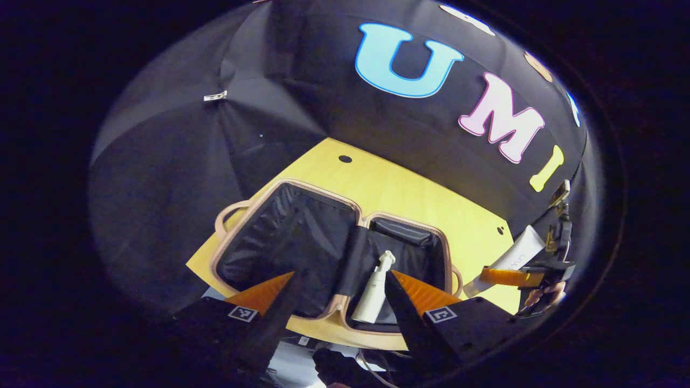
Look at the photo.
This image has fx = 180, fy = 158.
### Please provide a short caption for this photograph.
Gripper above an open case

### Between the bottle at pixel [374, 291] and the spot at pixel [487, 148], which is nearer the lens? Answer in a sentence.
Comparing the spot at pixel [487, 148] and the bottle at pixel [374, 291], the smaller distance from the camera belongs to the bottle at pixel [374, 291].

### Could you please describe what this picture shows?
A fisheye view shows a gripper's two pointed fingers over an open case with a black lining on a light wooden table, with a pale bottle inside the case and large colourful letters on a dark backdrop behind it.

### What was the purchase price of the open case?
The photo cannot tell me that.

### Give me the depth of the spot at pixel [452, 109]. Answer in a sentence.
In camera coordinates, the spot at pixel [452, 109] has a depth of 409 millimeters.

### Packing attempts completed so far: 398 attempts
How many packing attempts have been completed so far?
So far, 398 attempts have been completed.

